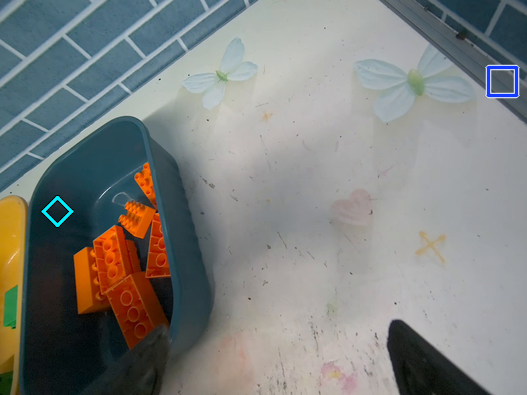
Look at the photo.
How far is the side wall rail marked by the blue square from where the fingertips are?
13.5 in.
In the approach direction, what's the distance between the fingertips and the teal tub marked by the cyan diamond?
6.9 in.
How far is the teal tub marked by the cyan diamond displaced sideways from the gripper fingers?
Left: 10.2 in.
